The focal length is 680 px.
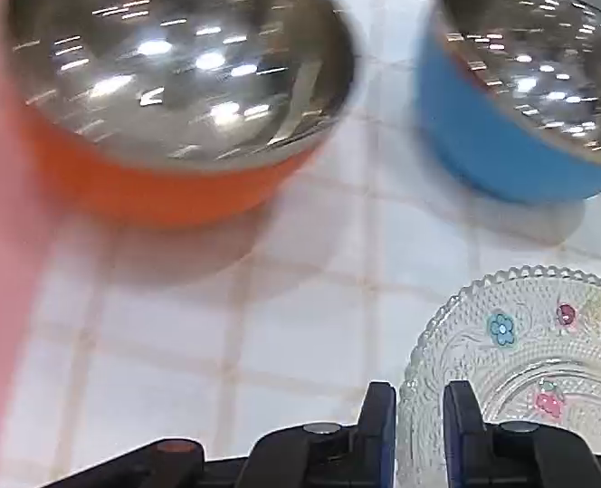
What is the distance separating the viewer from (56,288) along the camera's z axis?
0.227 m

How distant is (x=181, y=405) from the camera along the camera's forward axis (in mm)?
217

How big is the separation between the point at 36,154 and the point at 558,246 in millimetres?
241

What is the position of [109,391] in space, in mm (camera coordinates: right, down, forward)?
(-63, 47, 212)

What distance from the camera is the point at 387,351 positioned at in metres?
0.252

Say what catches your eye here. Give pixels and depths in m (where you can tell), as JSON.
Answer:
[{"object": "blue steel-lined bowl", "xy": [538, 85], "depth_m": 0.321}, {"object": "orange steel-lined bowl", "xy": [172, 79], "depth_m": 0.253}, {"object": "clear glass plate", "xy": [594, 358]}]

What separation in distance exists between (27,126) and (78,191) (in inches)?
1.10

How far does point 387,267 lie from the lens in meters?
0.276

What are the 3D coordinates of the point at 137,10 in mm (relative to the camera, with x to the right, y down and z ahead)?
(-67, -90, 250)

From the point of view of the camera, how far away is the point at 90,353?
21.8cm

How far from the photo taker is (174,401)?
217 mm

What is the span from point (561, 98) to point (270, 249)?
0.171 metres

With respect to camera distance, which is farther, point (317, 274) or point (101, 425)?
point (317, 274)

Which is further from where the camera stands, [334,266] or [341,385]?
[334,266]

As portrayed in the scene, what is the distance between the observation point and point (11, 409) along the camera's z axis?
19.8cm

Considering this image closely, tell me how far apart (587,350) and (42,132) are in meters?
0.181

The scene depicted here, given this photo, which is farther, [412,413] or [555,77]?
[555,77]

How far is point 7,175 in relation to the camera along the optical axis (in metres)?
0.246
